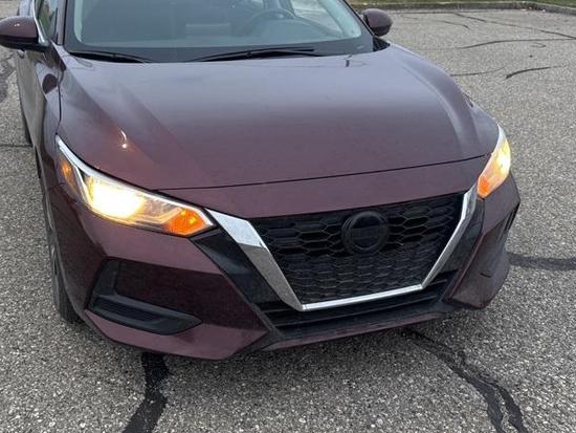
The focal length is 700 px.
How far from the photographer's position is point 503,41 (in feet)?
36.6

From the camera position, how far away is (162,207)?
2.26 metres

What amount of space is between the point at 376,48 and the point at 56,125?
176 centimetres

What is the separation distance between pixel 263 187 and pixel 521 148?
12.4 feet

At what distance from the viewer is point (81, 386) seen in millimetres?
2542

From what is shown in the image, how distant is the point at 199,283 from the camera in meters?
2.26

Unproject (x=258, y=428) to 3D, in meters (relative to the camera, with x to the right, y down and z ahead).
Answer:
(-0.10, 0.72, 2.39)

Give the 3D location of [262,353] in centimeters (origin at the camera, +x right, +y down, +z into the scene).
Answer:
(-10, 53, 272)

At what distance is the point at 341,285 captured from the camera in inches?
94.1

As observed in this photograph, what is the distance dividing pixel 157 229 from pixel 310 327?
624 millimetres

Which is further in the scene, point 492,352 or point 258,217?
point 492,352

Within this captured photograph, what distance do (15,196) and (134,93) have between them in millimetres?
1869

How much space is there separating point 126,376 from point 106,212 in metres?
0.68

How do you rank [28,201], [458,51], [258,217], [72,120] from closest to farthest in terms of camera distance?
[258,217]
[72,120]
[28,201]
[458,51]

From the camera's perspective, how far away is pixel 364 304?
8.07 ft

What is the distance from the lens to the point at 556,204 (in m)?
4.40

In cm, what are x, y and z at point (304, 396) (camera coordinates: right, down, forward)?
(6, 65, 254)

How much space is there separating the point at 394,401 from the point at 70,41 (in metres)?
2.22

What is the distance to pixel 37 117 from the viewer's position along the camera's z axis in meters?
3.32

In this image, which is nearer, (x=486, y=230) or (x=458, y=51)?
(x=486, y=230)

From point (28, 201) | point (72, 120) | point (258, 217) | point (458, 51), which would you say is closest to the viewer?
point (258, 217)

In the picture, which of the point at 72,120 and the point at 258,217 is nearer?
the point at 258,217

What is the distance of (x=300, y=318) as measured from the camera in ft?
7.86
